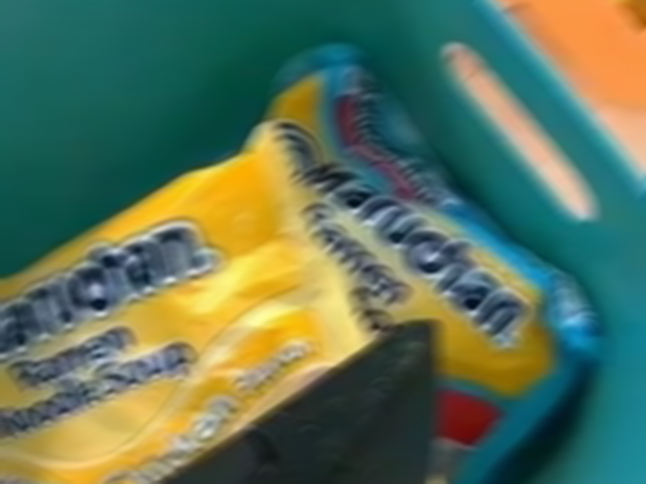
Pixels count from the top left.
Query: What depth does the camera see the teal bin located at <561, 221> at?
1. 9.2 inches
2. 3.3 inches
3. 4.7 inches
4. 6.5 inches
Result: 1
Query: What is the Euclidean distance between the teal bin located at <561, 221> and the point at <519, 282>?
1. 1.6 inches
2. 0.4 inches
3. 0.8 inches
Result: 3
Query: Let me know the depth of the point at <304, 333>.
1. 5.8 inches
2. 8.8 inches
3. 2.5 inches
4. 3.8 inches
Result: 2
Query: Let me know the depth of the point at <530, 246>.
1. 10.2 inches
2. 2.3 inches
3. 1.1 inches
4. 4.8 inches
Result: 1
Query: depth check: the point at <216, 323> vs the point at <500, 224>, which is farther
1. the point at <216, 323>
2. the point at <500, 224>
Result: 2
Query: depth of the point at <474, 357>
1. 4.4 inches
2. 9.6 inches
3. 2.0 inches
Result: 2
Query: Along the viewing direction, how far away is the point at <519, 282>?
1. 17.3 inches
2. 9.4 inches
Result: 2
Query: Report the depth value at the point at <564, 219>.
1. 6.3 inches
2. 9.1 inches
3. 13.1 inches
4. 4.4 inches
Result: 2
